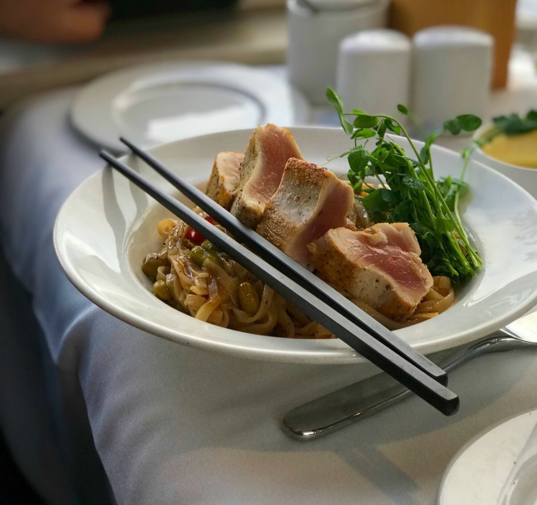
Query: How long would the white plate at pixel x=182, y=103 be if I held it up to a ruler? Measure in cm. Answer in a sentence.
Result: Measured end to end, the white plate at pixel x=182, y=103 is approximately 19.6 cm.
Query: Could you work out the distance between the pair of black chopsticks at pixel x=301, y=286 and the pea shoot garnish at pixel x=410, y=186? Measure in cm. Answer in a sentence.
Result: The estimated distance from the pea shoot garnish at pixel x=410, y=186 to the pair of black chopsticks at pixel x=301, y=286 is 9.5 cm.
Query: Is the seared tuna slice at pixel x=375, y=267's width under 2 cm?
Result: no
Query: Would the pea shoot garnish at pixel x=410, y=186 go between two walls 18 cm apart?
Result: yes
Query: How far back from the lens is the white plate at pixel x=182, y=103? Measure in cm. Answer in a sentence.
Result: The picture puts the white plate at pixel x=182, y=103 at a depth of 83.2 cm.
